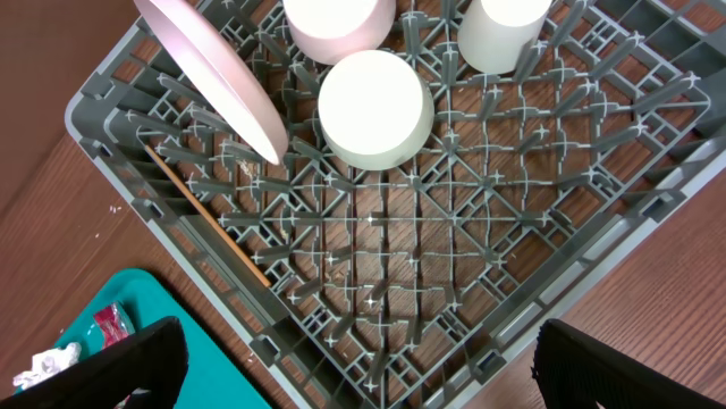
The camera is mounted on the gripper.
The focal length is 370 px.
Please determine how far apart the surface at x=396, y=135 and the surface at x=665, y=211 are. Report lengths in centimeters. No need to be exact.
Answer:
Estimated: 22 centimeters.
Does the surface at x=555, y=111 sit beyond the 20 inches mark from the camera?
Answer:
No
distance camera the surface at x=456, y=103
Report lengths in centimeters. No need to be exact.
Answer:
That's 41 centimeters.
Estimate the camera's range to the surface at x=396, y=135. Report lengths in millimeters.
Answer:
The depth is 340 millimeters.
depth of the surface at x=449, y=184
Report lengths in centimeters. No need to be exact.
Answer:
Estimated at 40 centimeters.
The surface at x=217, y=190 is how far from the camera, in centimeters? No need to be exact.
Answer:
43 centimeters or so.
